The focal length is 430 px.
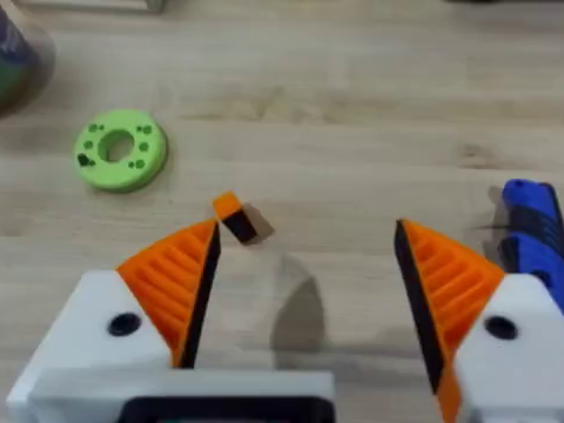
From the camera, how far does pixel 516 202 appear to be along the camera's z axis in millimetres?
369

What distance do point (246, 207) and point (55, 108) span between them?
0.247 meters

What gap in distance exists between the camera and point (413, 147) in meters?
0.426

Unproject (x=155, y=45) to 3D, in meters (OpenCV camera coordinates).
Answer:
(-0.145, -0.192, 0.499)

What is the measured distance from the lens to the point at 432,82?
0.446 metres

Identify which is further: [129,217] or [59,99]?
[59,99]

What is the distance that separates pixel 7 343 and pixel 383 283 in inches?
13.77

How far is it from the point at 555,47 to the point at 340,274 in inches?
13.33

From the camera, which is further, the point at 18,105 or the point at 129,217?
the point at 18,105

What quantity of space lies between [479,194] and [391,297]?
0.435 feet

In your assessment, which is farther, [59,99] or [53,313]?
[59,99]

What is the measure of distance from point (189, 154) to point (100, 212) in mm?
105

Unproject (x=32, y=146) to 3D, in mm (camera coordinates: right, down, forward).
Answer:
(-266, -70, 471)

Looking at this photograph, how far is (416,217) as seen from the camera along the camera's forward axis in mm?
403

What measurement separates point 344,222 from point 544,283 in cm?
17.5

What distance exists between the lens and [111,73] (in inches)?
19.36

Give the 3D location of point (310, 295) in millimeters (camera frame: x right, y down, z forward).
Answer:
(27, 77, 393)

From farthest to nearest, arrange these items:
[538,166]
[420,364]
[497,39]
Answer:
[497,39] > [538,166] > [420,364]

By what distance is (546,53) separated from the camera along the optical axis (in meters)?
0.443

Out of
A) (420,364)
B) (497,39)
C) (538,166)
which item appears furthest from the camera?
(497,39)

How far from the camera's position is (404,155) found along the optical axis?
42.4 cm

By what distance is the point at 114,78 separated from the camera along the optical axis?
1.604ft

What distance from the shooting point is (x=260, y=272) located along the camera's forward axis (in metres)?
0.404
